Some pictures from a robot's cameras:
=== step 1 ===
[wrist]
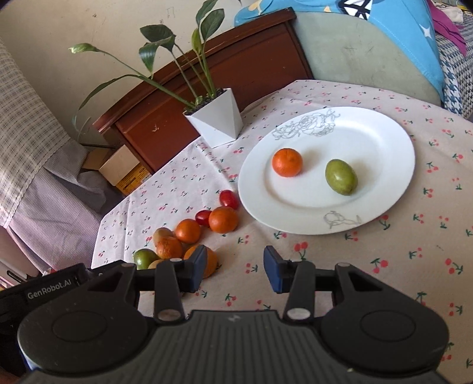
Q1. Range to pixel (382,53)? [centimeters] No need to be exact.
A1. 24 centimeters.

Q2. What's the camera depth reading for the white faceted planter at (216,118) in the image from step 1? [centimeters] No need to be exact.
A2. 36 centimeters.

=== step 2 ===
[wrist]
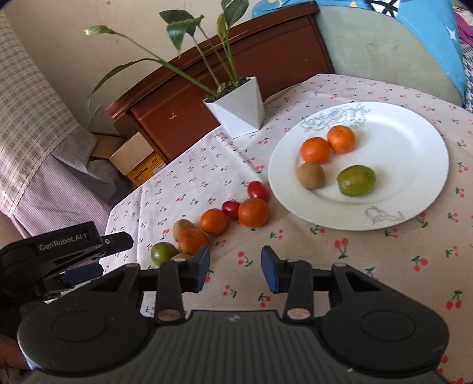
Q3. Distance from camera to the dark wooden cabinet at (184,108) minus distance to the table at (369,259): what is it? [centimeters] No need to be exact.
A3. 26 centimeters.

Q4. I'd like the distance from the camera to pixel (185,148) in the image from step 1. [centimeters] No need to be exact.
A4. 46 centimeters.

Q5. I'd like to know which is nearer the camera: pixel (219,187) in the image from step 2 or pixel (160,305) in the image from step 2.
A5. Pixel (160,305) in the image from step 2.

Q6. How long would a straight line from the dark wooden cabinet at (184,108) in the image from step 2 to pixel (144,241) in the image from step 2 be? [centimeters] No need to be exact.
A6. 26 centimeters.

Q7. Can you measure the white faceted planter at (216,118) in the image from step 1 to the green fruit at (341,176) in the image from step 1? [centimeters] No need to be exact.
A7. 25 centimeters.

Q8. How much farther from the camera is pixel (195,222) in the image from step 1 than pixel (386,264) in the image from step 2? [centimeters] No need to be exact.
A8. 12 centimeters.

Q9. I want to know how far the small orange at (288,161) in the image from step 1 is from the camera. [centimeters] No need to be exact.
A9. 23 centimeters.

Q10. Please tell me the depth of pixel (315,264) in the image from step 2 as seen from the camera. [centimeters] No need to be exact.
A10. 16 centimeters.

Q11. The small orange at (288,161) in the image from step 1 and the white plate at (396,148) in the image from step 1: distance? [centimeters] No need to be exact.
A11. 12 centimeters.

